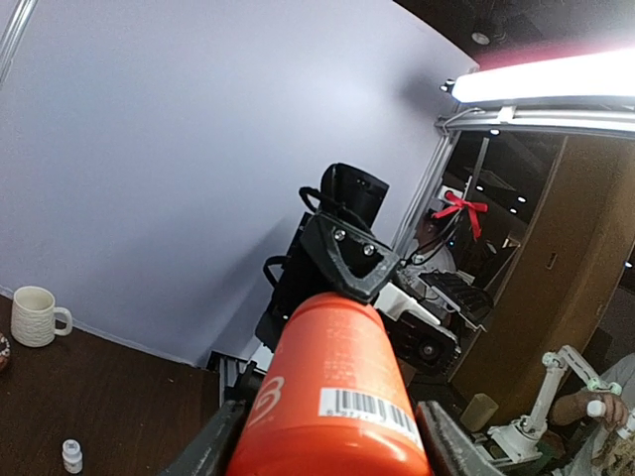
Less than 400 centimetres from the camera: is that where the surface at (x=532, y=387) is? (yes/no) Yes
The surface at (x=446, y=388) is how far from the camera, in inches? 108.3
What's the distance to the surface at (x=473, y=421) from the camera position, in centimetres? 216.2
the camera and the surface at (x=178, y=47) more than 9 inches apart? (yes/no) Yes
